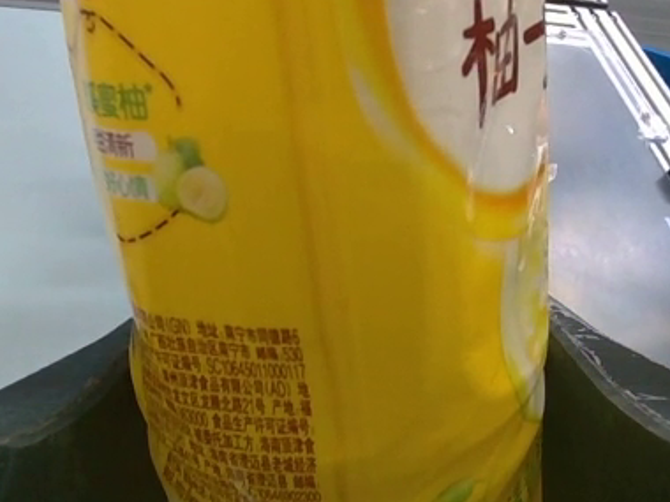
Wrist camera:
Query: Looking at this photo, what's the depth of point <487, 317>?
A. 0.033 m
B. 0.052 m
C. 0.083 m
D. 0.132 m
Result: C.
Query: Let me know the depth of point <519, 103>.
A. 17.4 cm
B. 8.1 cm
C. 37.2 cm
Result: B.
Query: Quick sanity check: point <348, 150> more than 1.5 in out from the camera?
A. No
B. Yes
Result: B.
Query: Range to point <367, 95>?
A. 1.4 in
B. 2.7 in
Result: B.
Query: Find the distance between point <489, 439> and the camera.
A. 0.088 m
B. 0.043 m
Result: A.
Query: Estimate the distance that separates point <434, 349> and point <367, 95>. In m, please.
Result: 0.030 m
